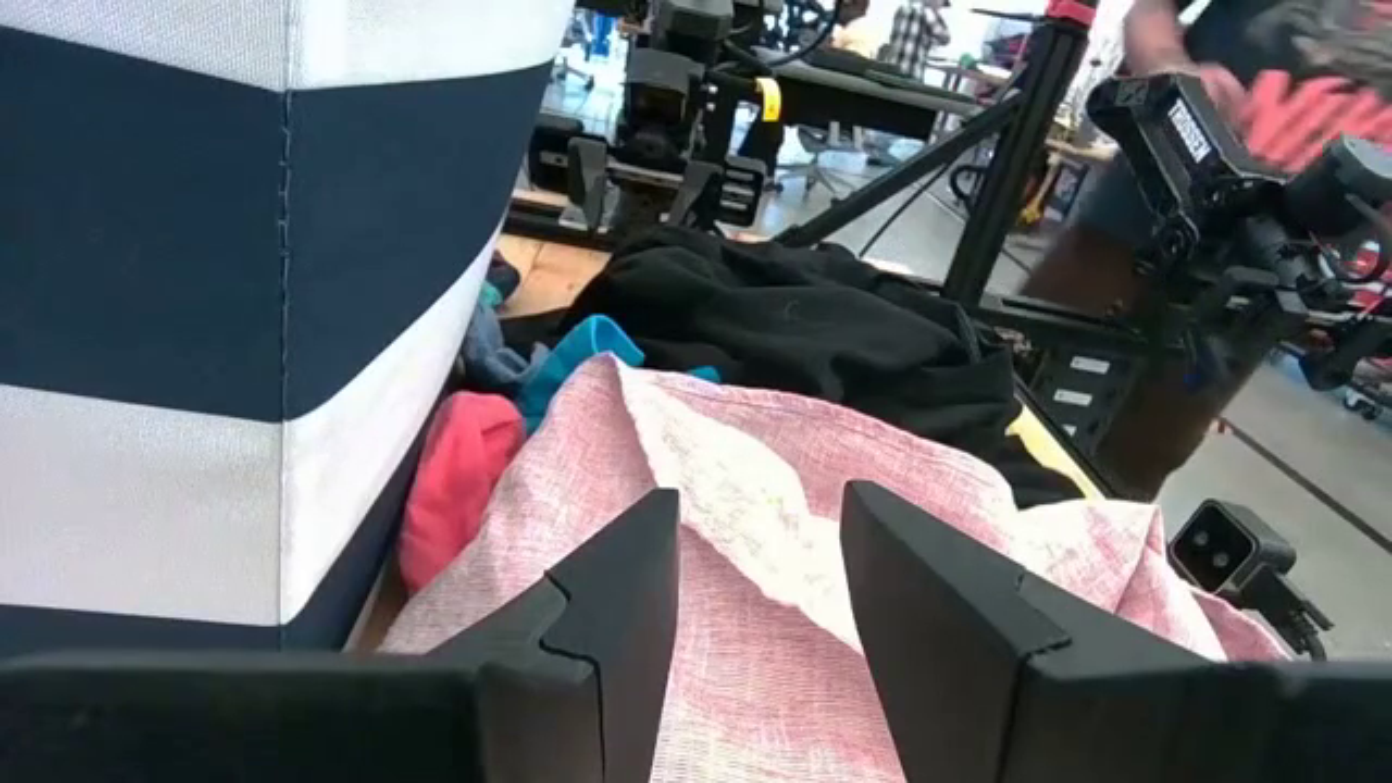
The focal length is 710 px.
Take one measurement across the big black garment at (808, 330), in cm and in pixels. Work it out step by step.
Physical span ≈ 27.6 cm
Edges: (614, 258), (1019, 409)
Span in the image = √((1019 − 614)² + (409 − 258)²) = 432 px
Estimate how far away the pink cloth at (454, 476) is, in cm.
31.0
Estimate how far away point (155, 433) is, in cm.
14.0
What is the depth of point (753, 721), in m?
0.20
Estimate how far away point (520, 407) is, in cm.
35.3
